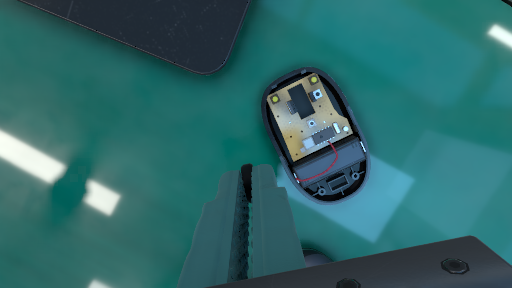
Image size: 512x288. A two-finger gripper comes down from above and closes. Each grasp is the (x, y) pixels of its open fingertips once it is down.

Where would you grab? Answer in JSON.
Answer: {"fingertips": [[265, 162], [369, 113]]}

